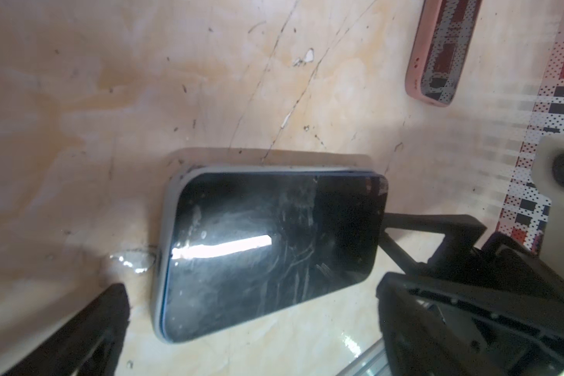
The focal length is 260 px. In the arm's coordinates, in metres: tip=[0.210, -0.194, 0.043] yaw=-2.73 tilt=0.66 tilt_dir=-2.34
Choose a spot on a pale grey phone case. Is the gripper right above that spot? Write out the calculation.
Pale grey phone case: pixel (163, 242)
Going straight down, the gripper lands at: (217, 265)
Gap right in the picture ~ -0.020 m
Gap up in the picture ~ 0.014 m
Picture right, in the arm's axes = (cos(yaw), sin(yaw)) = (cos(-2.73), sin(-2.73)) = (-0.916, -0.400)
Picture up, in the arm's axes = (-sin(yaw), cos(yaw)) = (0.400, -0.916)
Move = gap right * picture right + gap up * picture up = -0.020 * (-0.916, -0.400) + 0.014 * (0.400, -0.916) = (0.024, -0.005) m
New position = tip + move = (0.210, -0.194) + (0.024, -0.005) = (0.234, -0.199) m
Length of the move = sqrt(0.024**2 + (-0.005)**2) = 0.025 m
Lined up (within 0.02 m)? 0.025 >= 0.02, so no
